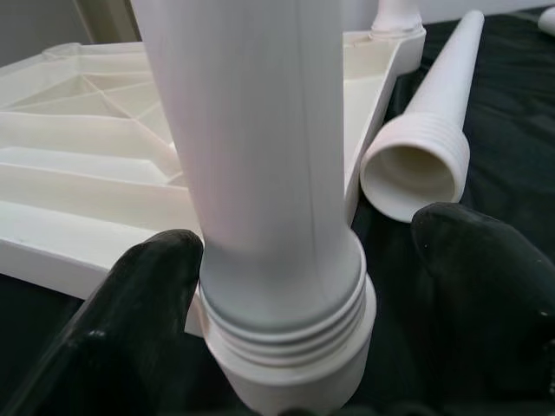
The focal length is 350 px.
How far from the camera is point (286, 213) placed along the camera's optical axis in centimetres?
6.3

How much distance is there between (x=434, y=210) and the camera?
9.0 centimetres

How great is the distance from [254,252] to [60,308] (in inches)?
4.38

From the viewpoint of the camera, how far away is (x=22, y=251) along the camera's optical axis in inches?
5.21

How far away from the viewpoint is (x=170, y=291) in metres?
0.071

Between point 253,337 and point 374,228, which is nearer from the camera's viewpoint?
point 253,337

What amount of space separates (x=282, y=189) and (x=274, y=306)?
0.083 ft

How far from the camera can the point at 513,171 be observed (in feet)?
0.553

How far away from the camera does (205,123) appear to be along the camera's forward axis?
57 millimetres

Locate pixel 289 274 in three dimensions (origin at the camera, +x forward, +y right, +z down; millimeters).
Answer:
(69, 2, 14)

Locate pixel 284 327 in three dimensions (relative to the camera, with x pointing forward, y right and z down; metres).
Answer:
(0.072, 0.001, 0.025)

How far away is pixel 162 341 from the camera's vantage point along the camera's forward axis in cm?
6.6

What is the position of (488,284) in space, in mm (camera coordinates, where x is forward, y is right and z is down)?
(67, 40, 15)

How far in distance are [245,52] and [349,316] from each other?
56mm

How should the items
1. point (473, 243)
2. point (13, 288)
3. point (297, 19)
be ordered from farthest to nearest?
point (13, 288)
point (473, 243)
point (297, 19)

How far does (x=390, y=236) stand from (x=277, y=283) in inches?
3.47

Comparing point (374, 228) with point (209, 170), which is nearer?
point (209, 170)

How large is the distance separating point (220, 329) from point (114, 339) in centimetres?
2.8

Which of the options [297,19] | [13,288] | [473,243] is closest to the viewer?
[297,19]

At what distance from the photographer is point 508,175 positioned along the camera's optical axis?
0.165 metres

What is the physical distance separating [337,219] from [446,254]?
1.13 inches

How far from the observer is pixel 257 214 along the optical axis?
2.48 inches

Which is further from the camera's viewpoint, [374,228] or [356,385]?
[374,228]
